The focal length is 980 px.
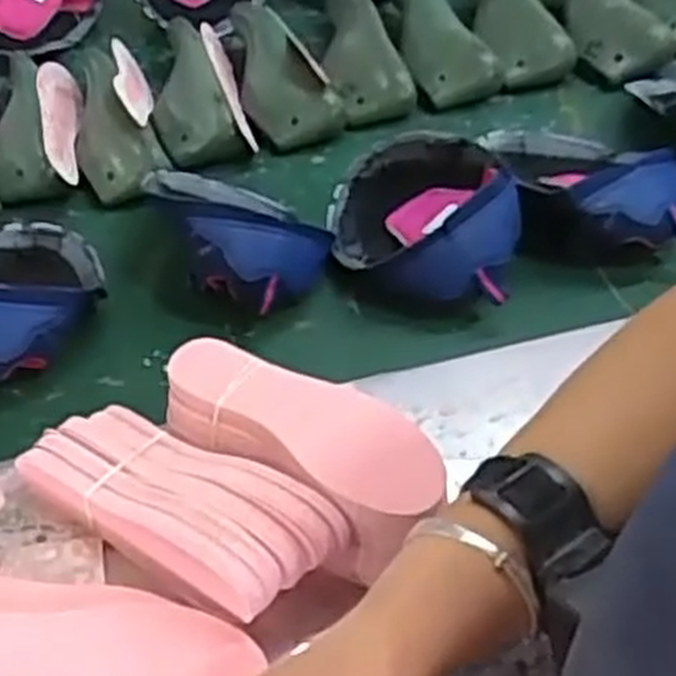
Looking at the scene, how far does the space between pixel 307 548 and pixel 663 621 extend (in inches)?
12.27

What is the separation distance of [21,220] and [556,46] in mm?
569

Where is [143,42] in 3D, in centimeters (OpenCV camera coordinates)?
(-21.8, -33.0, 107.4)

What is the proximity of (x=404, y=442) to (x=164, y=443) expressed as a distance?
152 mm

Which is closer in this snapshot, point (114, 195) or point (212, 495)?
point (212, 495)

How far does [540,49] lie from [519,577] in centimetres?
76.1

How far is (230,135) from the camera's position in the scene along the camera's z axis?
937 mm

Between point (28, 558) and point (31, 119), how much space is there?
489mm

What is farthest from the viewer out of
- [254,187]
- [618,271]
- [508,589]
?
[254,187]

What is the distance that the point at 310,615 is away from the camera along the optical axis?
61.0 centimetres

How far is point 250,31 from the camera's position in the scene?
100.1 cm

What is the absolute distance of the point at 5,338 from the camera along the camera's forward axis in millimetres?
706

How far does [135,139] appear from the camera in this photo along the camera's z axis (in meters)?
0.893

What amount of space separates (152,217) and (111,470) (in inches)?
12.86

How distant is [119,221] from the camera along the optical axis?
88.8cm

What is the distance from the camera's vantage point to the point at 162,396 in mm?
762

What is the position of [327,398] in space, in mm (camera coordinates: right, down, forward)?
(-8, 38, 625)

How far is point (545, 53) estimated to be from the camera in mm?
1035

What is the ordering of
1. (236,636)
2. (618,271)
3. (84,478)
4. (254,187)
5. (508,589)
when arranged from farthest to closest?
(254,187) > (618,271) > (84,478) > (236,636) > (508,589)

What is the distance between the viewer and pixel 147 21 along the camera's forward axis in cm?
107.3

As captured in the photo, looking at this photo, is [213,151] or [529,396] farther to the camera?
[213,151]

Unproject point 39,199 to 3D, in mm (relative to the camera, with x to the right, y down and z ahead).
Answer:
(-278, -129, 882)

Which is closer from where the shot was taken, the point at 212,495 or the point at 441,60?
the point at 212,495
